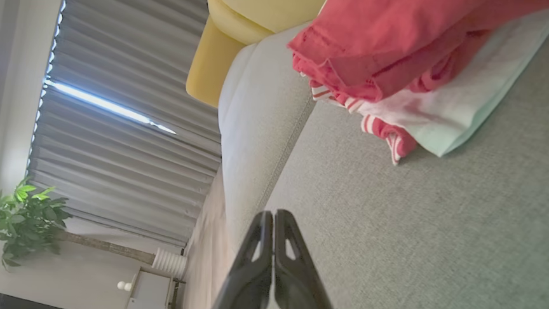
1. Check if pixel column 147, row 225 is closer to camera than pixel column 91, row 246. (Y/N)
N
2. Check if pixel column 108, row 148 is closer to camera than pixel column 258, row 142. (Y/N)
N
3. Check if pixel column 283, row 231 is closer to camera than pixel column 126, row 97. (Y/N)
Y
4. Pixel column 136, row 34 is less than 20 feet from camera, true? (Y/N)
Y
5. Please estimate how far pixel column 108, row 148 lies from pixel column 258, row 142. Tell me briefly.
The estimated distance from pixel column 258, row 142 to pixel column 108, row 148 is 11.5 feet.
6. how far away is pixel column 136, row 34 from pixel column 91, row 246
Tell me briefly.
The Euclidean distance from pixel column 91, row 246 to pixel column 136, row 34 measures 7.5 feet.
